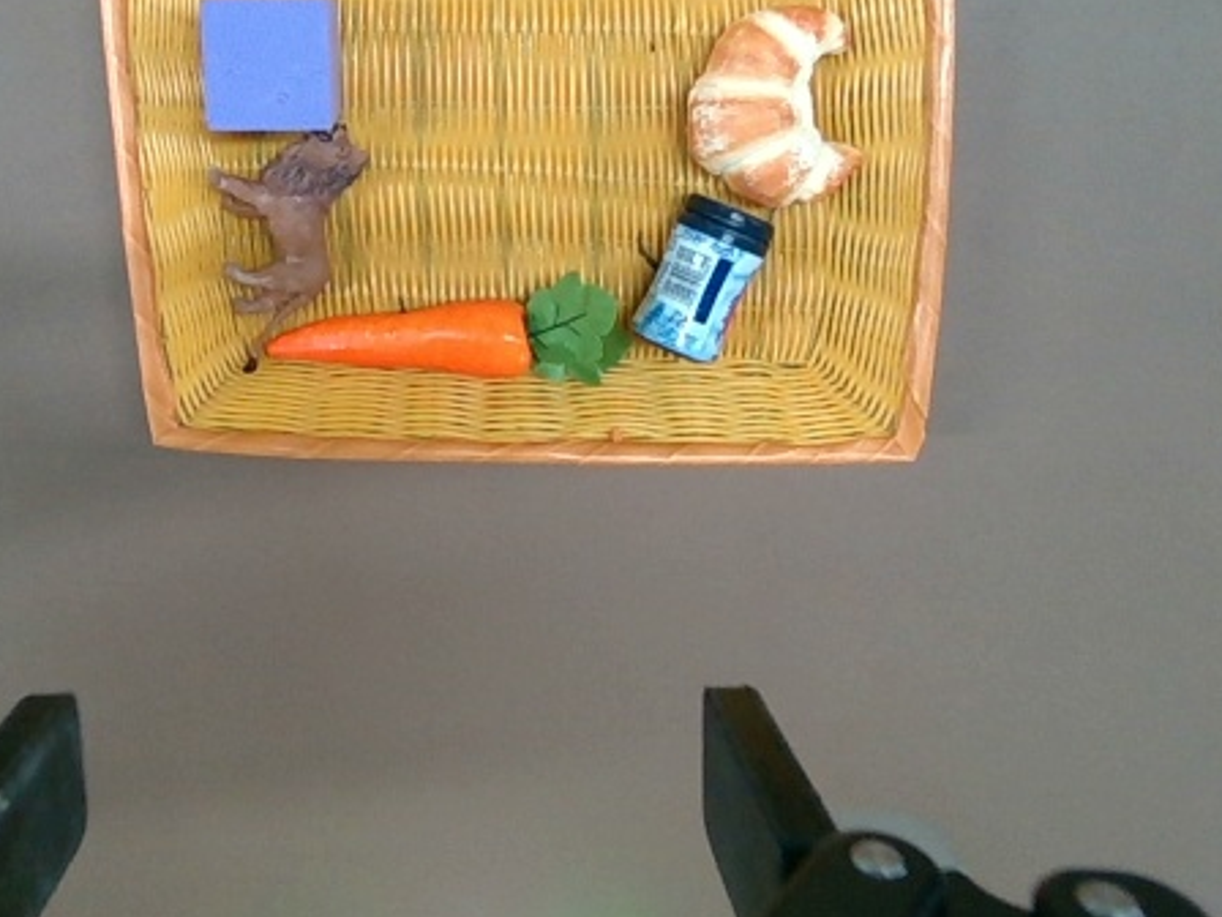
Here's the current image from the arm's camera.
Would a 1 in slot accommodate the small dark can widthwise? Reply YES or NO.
NO

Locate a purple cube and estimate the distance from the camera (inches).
(271, 64), 19.2 in

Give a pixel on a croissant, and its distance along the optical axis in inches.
(770, 107), 19.9 in

